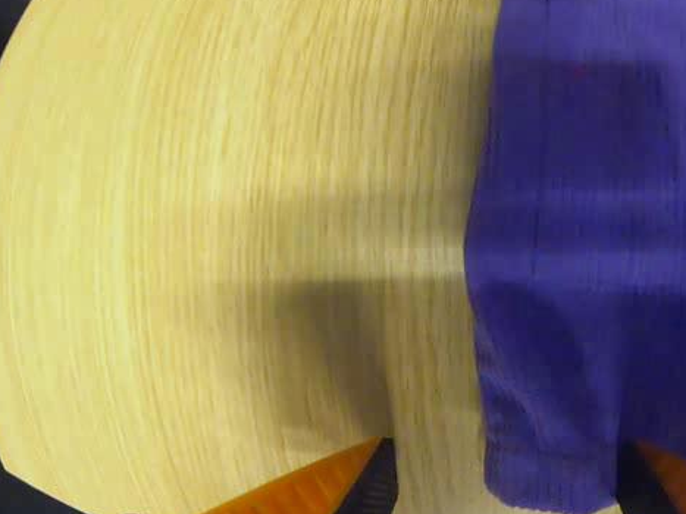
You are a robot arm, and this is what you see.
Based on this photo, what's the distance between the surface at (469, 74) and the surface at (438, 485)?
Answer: Approx. 163 mm.
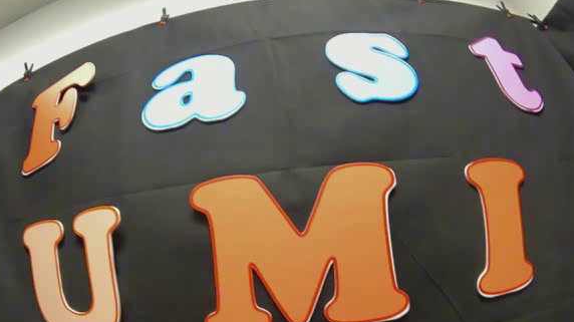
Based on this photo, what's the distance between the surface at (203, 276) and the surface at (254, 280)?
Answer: Approx. 100 mm.
